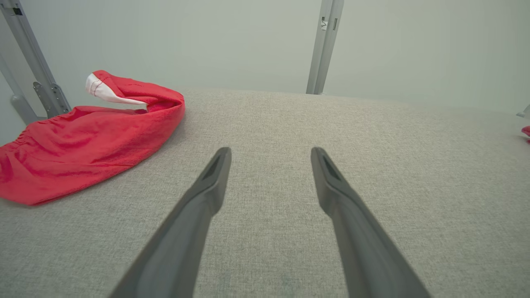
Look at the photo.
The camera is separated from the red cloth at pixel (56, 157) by 21.7 centimeters.
